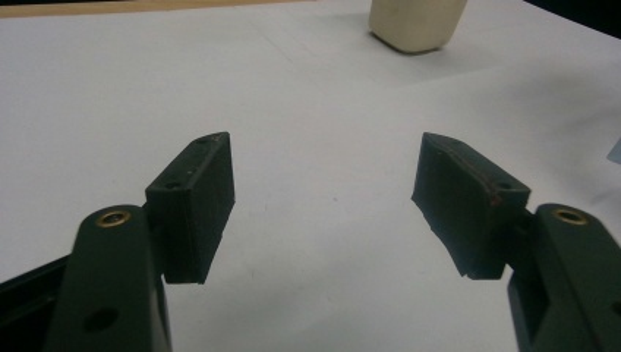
1. the camera and pixel (440,210) more than 7 cm apart? Write 1 for yes and 0 for no.
1
2. I want to know how far pixel (273,270) is from pixel (375,157). No need to be exact.
11 cm
3. Which one is closer to the lens, pixel (273,270) or pixel (536,96), in this image?
Pixel (273,270)
